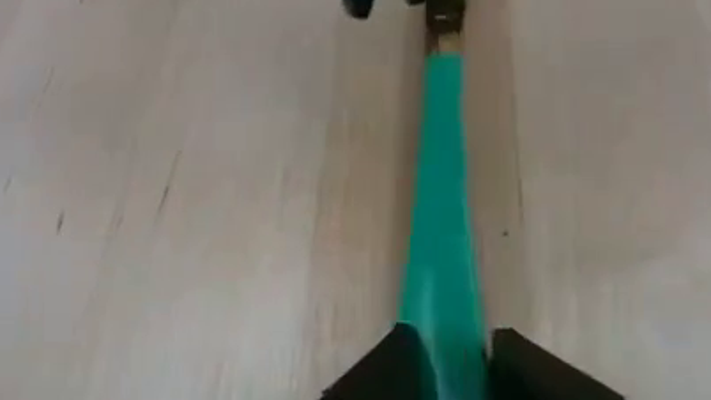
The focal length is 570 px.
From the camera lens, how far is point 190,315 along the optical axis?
10.5 centimetres

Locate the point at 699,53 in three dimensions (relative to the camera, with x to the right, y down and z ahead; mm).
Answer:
(72, -31, 119)

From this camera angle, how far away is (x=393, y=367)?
0.082 meters

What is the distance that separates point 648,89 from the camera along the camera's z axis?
0.116 meters

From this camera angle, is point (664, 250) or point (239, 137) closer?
point (664, 250)

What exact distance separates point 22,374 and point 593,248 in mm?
106

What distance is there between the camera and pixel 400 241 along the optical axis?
0.107 m

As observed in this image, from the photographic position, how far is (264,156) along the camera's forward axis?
0.389 feet

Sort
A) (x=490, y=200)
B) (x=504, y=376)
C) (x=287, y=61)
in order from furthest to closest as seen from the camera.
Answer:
(x=287, y=61) > (x=490, y=200) > (x=504, y=376)

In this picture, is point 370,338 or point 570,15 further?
point 570,15

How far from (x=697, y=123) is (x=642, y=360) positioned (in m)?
0.050

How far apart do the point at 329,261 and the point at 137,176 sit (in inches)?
1.76

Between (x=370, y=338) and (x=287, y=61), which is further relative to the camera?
(x=287, y=61)

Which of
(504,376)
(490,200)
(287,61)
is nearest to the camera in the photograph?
(504,376)

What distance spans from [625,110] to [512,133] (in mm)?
24

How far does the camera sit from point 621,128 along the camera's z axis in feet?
0.368

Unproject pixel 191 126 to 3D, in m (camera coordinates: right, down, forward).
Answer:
(-0.034, -0.015, 0.124)

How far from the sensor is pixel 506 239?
10.3 centimetres

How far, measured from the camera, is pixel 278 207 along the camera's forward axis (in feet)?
0.370

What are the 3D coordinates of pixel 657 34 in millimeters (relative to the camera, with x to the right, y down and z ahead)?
(65, -35, 122)

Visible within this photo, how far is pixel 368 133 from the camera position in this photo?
0.118 m

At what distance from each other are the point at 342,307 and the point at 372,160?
0.031m

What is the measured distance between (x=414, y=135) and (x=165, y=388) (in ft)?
0.219
